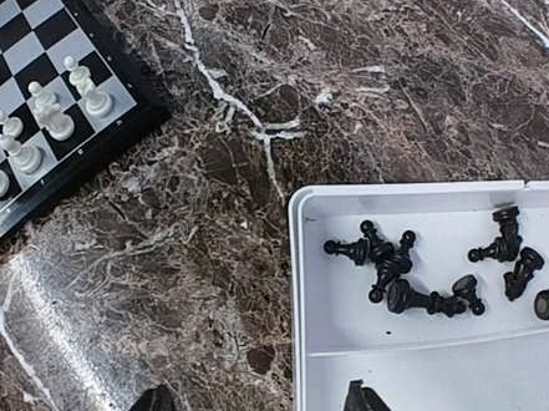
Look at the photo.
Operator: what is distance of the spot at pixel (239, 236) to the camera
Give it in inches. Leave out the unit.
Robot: 9.9
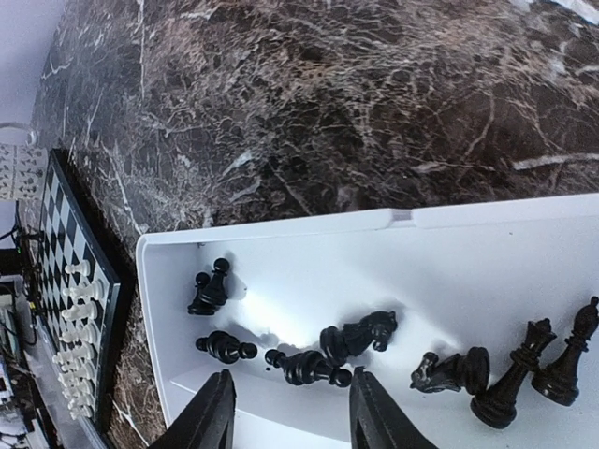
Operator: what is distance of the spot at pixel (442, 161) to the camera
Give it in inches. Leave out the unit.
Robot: 4.4
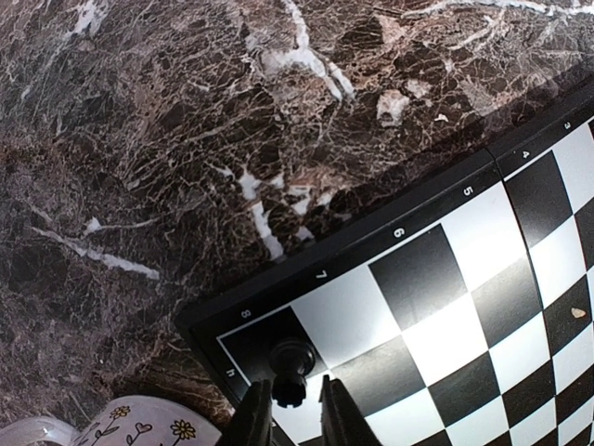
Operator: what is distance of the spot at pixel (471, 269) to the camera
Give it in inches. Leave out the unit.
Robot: 4.3
